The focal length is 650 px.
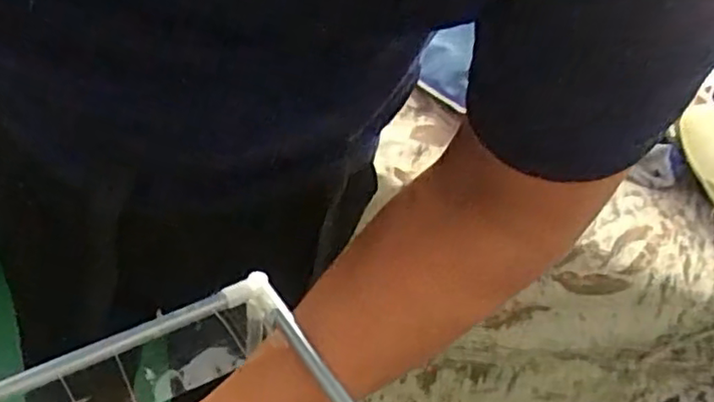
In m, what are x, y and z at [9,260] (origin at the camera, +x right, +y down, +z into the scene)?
(-0.350, 0.058, 0.600)

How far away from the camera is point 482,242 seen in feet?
1.144

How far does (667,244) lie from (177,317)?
658mm

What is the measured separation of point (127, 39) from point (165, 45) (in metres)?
0.025

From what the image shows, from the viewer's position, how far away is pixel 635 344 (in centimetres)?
86.0

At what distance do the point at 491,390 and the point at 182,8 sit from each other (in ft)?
2.650

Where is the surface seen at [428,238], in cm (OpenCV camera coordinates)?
(3.5, 2.1, 35.8)

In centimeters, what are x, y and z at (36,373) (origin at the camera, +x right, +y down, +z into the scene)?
(-16.7, 8.9, 30.6)

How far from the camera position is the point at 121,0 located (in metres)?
0.410

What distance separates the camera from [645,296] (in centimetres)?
81.7

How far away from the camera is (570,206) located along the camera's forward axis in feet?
1.126

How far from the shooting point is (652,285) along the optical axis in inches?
31.91

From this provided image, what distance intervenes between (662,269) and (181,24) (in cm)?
63.0

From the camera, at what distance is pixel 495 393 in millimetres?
1032

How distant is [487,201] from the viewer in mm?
356

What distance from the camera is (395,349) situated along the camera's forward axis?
0.348 meters
